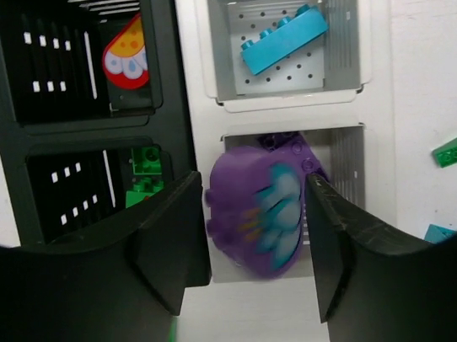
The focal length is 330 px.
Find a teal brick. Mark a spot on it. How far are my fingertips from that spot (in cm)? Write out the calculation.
Where the fingertips would meet: at (251, 180), depth ~ 14.9 cm
Teal brick: at (283, 39), depth ~ 23.8 cm
Ahead = object depth - fingertip depth = 23.8 - 14.9 = 8.9 cm
Right of the fingertips ~ 2.0 cm
Down from the fingertips ~ -9.1 cm
Distance = sqrt(ahead**2 + right**2 + down**2) = sqrt(8.9**2 + 2.0**2 + (-9.1)**2) = 12.9 cm
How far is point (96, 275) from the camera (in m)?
0.060
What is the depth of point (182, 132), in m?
0.177
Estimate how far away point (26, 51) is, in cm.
18.7
